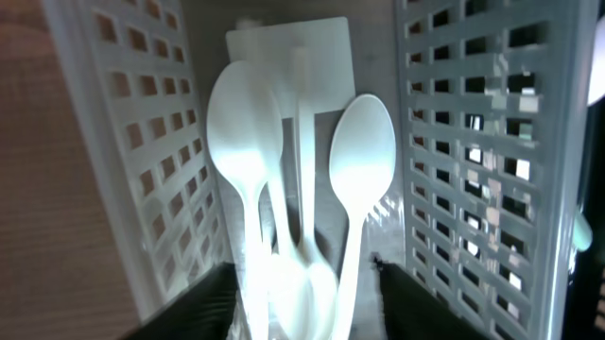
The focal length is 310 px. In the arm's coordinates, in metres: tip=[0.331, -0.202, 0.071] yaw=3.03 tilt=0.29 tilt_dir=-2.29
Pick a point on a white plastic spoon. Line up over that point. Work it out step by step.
White plastic spoon: pixel (362, 152)
Where the gripper would land: (280, 201)
Offset right in the picture ≈ 0.044 m
Offset up in the picture ≈ 0.027 m
Picture right, in the arm's axes = (cos(yaw), sin(yaw)) = (cos(3.03), sin(3.03)) = (-0.994, 0.111)
Picture up, in the arm's axes = (-sin(yaw), cos(yaw)) = (-0.111, -0.994)
Move = offset right · picture right + offset up · picture up = 0.044 · (-0.994, 0.111) + 0.027 · (-0.111, -0.994) = (-0.047, -0.022) m
Goal = tip + move = (0.331, -0.202) + (-0.047, -0.022) = (0.284, -0.224) m
Length of the move = √((-0.047)² + (-0.022)²) = 0.052 m
Lined up already (within 0.02 m)? 0.052 ≥ 0.02, so no
